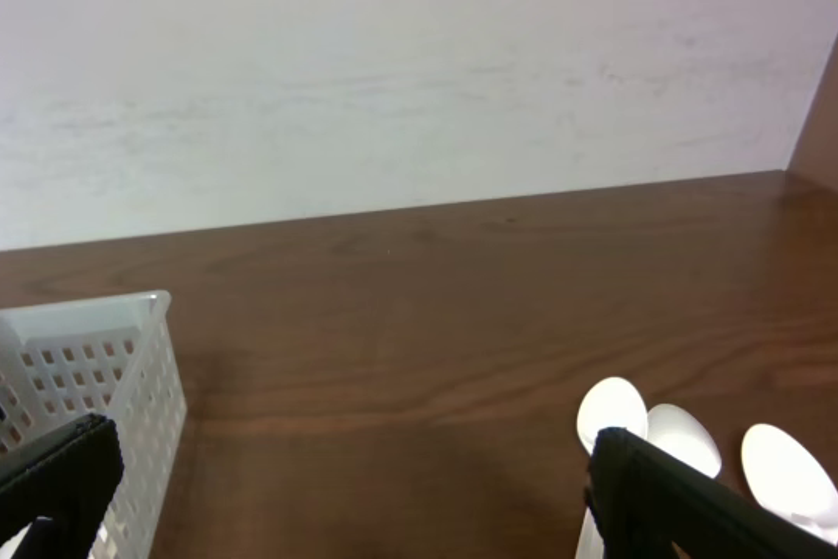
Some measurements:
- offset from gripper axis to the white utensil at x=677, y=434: Right by 7.3 inches; down by 5.1 inches
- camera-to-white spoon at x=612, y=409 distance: 11.8 inches
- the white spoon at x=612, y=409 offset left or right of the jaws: Right by 6.1 inches
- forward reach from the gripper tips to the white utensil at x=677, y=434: 6.0 inches
